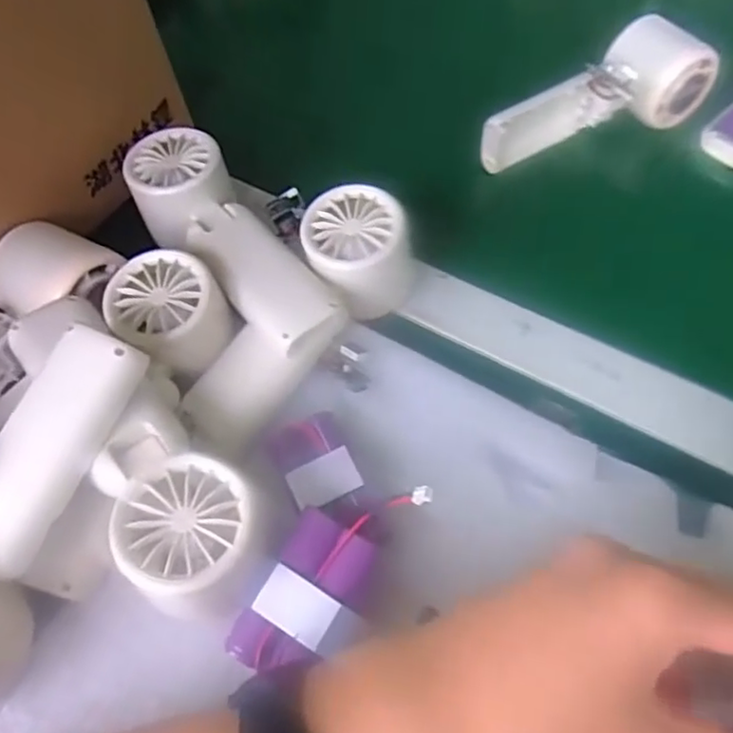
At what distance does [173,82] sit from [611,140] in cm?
31.6

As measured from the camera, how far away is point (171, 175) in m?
0.35

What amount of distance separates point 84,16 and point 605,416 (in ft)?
1.11

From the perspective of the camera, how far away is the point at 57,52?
1.054ft

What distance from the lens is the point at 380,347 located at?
1.105ft

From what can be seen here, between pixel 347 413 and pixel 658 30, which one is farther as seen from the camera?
pixel 658 30

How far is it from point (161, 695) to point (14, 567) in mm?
79

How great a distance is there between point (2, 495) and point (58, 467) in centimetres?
2.3

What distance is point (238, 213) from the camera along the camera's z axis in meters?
0.35

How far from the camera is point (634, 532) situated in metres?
0.29

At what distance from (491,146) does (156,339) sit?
0.25m

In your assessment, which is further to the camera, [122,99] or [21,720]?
[122,99]

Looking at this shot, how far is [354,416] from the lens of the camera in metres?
0.31

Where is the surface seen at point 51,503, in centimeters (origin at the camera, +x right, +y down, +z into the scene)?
(-12.8, 5.6, 25.8)

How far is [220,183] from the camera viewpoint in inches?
14.45

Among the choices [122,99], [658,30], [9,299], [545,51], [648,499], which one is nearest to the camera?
[648,499]

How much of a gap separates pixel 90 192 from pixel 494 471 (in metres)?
0.29

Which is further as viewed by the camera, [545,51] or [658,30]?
[545,51]

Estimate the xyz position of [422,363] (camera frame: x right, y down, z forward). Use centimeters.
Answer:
(3.0, -0.2, 33.7)

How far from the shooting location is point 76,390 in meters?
0.26

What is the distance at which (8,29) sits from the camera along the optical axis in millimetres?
292

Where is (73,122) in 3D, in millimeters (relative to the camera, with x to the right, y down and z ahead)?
(-164, -137, 355)

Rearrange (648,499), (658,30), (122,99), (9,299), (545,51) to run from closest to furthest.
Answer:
(648,499), (9,299), (122,99), (658,30), (545,51)
